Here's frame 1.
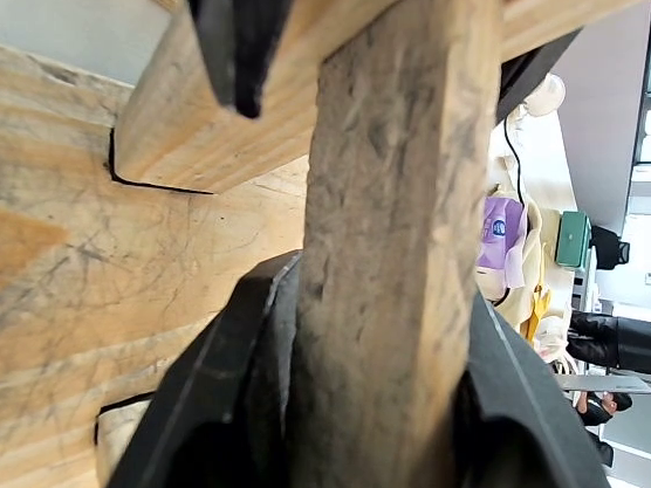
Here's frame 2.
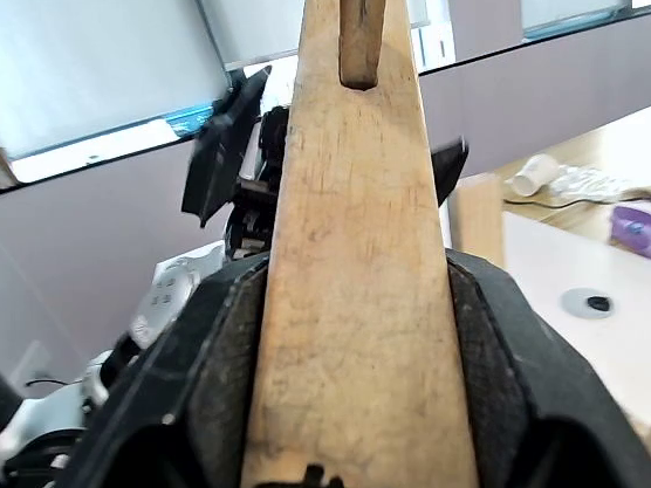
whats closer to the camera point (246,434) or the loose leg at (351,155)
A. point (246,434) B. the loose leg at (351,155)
A
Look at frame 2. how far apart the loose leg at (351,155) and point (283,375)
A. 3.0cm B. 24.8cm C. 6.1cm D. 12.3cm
C
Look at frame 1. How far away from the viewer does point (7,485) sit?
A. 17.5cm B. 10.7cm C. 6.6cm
B
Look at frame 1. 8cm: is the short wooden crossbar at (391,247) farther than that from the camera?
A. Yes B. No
B
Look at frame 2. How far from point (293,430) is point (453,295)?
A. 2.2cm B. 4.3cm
B
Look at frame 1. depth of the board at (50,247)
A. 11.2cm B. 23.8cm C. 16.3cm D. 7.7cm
A
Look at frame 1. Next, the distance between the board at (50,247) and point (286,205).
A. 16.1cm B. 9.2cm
B
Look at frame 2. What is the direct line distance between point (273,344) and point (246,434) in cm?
1.7cm.
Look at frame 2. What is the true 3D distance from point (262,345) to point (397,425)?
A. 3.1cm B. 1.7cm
A
